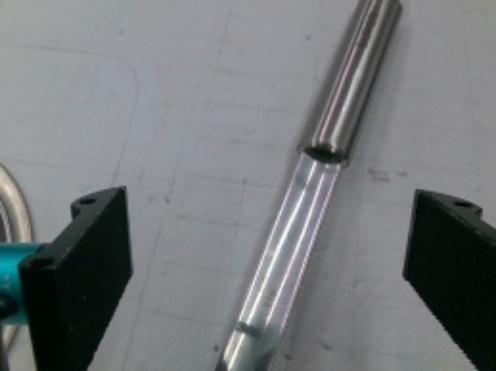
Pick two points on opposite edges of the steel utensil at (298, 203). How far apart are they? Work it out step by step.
True size ≈ 1.8 cm
Edge pixels: (283, 197), (324, 213)
Size in the image = sqrt((324 - 283)^2 + (213 - 197)^2) = 44 px
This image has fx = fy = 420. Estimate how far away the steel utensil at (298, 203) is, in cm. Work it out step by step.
Depth = focal length * true size / size in the image = 420 * 1.8 / 44 = 17.2 cm
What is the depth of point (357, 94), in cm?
17.6
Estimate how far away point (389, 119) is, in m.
0.19
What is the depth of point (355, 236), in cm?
16.3
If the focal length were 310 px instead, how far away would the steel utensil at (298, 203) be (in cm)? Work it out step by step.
Depth = focal length * true size / size in the image = 310 * 1.8 / 44 = 12.7 cm
